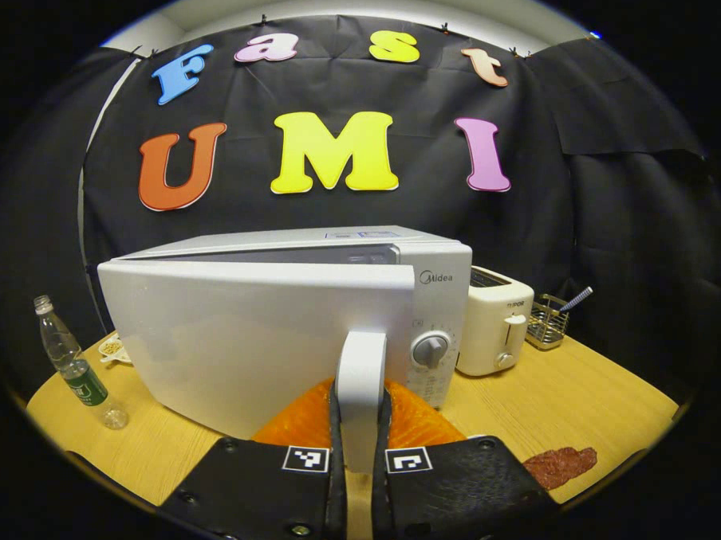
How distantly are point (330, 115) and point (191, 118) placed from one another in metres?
0.42

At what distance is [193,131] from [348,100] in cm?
45.8

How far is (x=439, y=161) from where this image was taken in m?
0.64

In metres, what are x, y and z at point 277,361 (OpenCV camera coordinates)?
(-0.050, 0.062, 0.138)

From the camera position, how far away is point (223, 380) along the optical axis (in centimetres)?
14.2

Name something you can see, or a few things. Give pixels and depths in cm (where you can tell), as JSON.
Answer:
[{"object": "white toaster", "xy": [494, 322], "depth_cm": 29.8}, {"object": "small dish", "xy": [112, 347]}, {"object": "white microwave", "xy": [441, 302], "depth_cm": 22.0}, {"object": "wire basket", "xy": [548, 322]}, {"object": "clear bottle", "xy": [76, 365]}]

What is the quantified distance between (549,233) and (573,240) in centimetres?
11.9

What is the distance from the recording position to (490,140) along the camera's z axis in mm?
625

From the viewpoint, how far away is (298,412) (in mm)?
97

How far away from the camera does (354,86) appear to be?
0.56m

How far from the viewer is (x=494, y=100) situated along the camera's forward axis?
23.40 inches

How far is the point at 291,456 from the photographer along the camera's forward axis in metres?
0.06

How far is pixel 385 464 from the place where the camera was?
0.06 metres

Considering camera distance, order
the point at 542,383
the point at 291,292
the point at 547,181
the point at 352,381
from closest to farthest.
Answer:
the point at 352,381
the point at 291,292
the point at 542,383
the point at 547,181

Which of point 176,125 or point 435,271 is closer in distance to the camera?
point 435,271

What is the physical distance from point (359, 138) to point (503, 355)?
2.157ft

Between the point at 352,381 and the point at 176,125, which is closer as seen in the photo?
the point at 352,381

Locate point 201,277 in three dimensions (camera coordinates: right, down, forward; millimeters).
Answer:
(-97, 5, 133)
